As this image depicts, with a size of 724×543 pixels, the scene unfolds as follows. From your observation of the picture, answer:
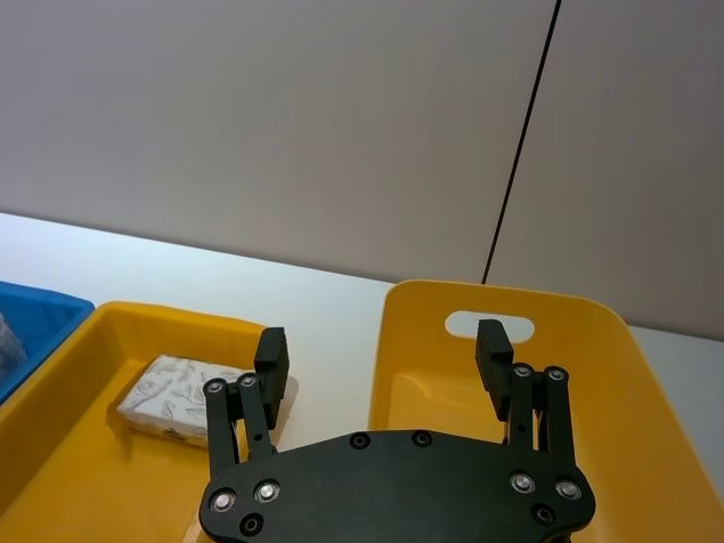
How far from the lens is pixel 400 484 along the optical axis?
0.11 m

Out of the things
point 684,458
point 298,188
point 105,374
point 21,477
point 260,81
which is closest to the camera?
point 684,458

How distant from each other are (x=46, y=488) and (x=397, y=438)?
1.157ft

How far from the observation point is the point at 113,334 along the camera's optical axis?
1.355 ft

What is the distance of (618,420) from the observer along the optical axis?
35.7cm

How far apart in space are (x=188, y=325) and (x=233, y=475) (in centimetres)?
30.5

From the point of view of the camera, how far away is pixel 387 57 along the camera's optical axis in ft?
1.39

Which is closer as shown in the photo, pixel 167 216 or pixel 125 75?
pixel 125 75

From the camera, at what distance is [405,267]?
22.36 inches

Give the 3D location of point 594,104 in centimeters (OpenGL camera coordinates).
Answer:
(21.8, 15.7, -41.5)

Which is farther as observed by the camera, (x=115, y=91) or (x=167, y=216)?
(x=167, y=216)

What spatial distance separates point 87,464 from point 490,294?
361mm

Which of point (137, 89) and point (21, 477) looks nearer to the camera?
point (21, 477)

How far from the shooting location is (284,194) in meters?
0.54

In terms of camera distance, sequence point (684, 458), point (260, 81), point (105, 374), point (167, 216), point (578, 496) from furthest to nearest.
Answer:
point (167, 216) → point (260, 81) → point (105, 374) → point (684, 458) → point (578, 496)

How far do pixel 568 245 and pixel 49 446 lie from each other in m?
0.54

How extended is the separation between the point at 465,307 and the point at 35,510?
370 mm

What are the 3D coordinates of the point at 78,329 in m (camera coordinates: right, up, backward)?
(-0.243, -0.049, -0.381)

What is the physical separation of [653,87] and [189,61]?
446 millimetres

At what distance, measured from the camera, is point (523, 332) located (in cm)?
51.6

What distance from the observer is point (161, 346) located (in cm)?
41.8

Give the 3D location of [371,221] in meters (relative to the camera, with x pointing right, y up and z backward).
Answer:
(0.011, 0.059, -0.536)

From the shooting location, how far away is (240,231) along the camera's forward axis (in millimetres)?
580
